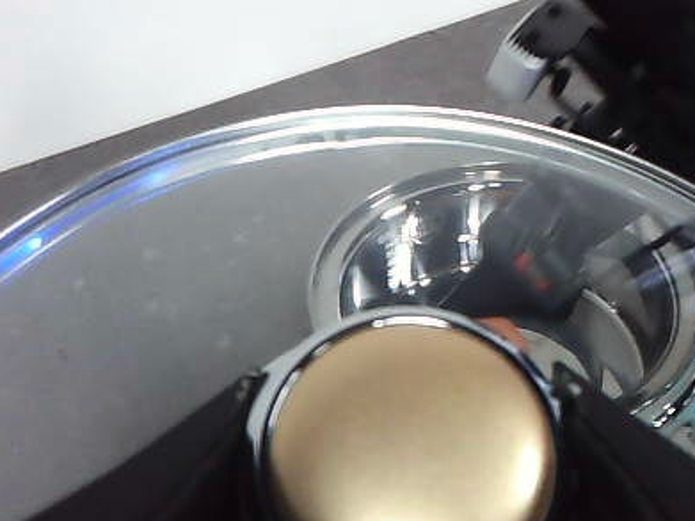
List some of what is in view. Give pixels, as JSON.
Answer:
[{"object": "glass lid", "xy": [95, 336]}]

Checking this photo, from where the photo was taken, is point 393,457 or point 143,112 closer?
point 393,457

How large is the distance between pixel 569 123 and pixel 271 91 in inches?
22.94

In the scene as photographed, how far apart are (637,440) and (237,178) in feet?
0.428

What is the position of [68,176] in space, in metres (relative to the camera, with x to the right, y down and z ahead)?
(-0.282, -0.086, 0.844)

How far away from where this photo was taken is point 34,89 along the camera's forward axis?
824 millimetres

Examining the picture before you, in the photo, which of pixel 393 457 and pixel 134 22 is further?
pixel 134 22

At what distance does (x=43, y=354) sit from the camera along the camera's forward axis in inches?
7.57

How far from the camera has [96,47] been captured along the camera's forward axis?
823 mm

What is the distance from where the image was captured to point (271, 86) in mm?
927

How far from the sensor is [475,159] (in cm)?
21.6

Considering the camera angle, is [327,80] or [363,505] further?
[327,80]

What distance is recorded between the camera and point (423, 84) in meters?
0.892

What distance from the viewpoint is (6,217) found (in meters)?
0.809

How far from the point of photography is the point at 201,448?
0.335 feet

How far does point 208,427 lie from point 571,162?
0.455 ft

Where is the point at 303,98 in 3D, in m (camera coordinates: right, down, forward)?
(-0.050, -0.181, 0.901)
